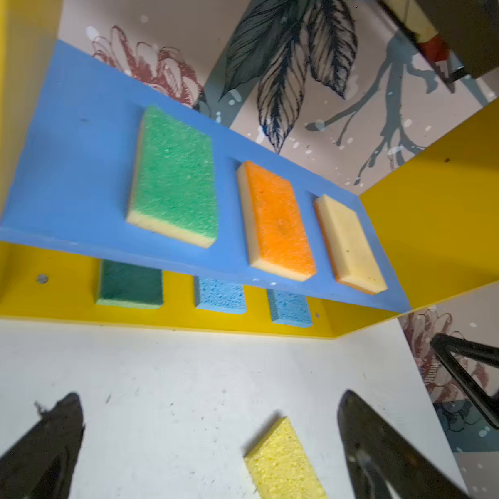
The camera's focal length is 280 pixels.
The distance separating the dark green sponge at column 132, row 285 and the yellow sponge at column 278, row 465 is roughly 0.255 m.
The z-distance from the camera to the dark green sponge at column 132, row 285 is 0.307 m.
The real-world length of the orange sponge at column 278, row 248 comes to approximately 0.120 m.
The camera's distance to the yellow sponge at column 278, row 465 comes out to 0.320 m.
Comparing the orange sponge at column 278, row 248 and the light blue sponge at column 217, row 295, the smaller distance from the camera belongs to the orange sponge.
